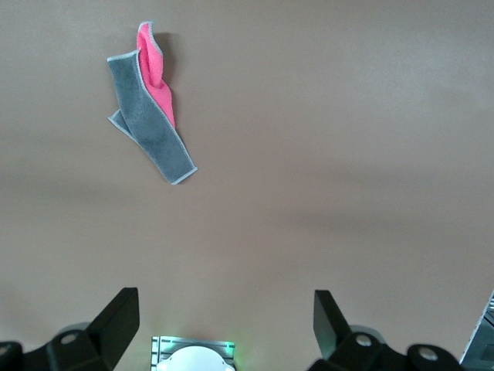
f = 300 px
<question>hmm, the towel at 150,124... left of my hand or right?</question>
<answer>left</answer>
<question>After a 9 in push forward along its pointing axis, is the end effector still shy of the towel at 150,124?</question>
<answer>yep</answer>
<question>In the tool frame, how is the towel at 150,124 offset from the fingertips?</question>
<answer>left 6.4 in, up 5.0 in and forward 15.4 in</answer>
